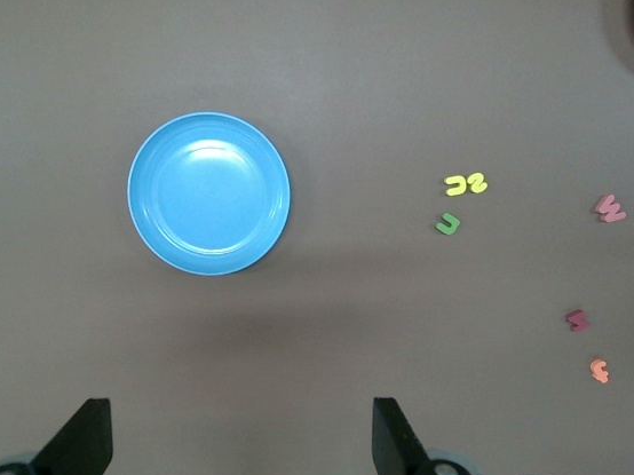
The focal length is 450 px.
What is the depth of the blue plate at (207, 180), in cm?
54.4
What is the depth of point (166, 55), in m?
0.533
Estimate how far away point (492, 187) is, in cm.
55.3
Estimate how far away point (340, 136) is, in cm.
54.6
